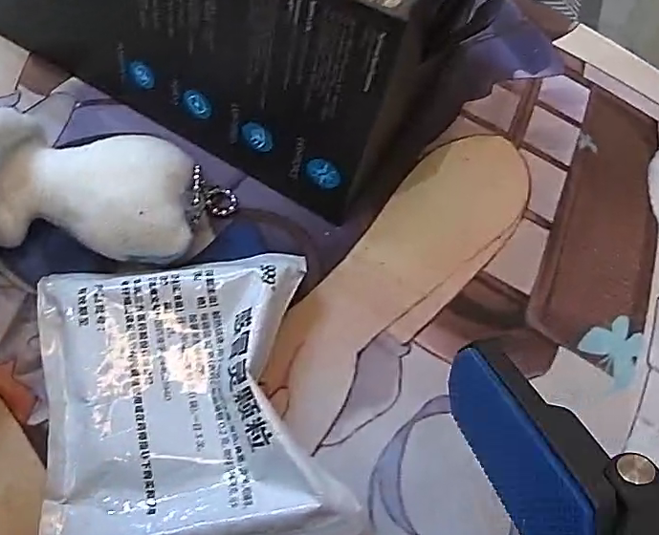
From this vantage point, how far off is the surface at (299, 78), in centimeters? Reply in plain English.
Approximately 13.8 cm.
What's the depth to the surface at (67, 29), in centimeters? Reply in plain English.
Close to 16.5 cm.
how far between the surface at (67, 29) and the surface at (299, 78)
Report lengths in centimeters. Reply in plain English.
Straight line: 8.8 cm.
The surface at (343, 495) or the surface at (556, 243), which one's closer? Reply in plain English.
The surface at (343, 495) is closer.
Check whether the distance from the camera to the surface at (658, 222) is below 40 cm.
yes
